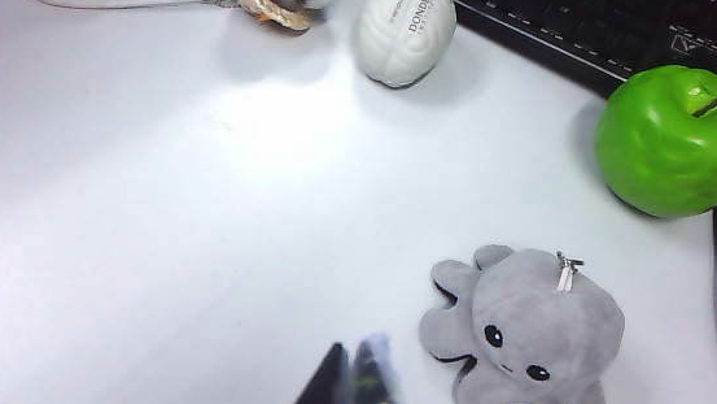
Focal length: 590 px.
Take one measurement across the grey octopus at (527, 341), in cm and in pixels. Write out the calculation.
Actual size ≈ 8.5 cm
Endpoints: (418, 330), (617, 351)
Size in pixels = √((617 - 418)² + (351 - 330)²) = 200 px
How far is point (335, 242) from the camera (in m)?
0.29
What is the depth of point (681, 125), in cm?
29.6
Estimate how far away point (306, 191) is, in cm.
30.5
